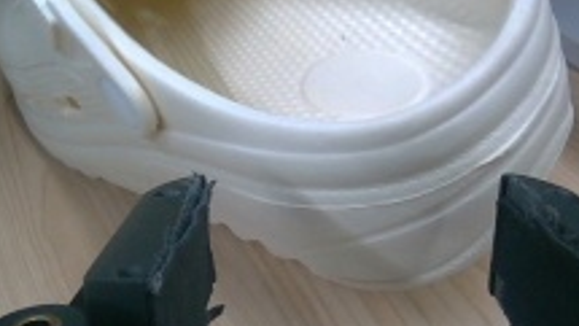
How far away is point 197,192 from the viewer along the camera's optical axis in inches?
3.76

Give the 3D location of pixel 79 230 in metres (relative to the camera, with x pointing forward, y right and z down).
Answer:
(0.237, -0.084, 0.027)

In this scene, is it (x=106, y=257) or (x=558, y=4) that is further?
(x=558, y=4)

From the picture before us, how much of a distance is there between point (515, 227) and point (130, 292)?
0.06 metres

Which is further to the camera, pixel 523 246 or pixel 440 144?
pixel 440 144

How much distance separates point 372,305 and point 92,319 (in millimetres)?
141

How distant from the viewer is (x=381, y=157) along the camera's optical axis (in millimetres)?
142

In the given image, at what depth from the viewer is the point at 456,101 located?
141 mm

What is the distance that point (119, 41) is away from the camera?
5.90 inches

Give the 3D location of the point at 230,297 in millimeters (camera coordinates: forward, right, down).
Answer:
(208, -21, 48)

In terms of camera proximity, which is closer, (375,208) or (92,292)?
(92,292)

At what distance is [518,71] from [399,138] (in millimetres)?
37

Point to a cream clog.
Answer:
(276, 95)

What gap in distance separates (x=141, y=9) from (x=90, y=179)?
0.258 ft

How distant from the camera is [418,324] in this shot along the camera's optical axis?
19.1 cm

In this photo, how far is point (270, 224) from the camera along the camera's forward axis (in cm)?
16.2

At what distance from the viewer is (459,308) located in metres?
0.19

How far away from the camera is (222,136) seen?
0.15 meters
